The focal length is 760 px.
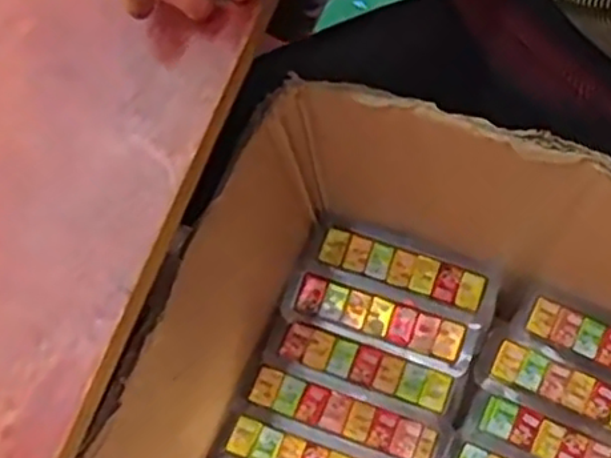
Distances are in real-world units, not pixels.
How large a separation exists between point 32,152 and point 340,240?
0.271 meters

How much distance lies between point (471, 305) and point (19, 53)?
32.9 centimetres

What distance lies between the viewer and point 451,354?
0.521 m

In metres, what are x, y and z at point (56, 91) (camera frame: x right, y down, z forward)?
(-0.100, -0.055, 0.326)

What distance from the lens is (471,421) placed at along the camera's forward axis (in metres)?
0.549

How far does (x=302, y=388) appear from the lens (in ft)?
1.713

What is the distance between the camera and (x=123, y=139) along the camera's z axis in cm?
31.6

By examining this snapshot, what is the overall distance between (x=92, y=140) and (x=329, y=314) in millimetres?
262

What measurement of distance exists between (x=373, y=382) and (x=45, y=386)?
273 mm

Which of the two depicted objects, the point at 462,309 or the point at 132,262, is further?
the point at 462,309

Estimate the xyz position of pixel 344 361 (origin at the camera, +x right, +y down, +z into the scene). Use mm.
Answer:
(28, 93, 523)

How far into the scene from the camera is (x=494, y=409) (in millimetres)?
507

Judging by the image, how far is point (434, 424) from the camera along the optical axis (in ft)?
1.672

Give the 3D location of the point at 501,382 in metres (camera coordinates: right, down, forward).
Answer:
(0.137, 0.107, 0.513)

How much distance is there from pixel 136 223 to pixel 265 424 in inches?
10.16

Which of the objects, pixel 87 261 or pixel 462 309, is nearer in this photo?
pixel 87 261

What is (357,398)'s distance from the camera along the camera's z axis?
0.518 meters

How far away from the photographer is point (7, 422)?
11.36 inches

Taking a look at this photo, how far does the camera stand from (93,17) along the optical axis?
33.4 centimetres

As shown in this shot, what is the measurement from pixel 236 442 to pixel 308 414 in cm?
5.3
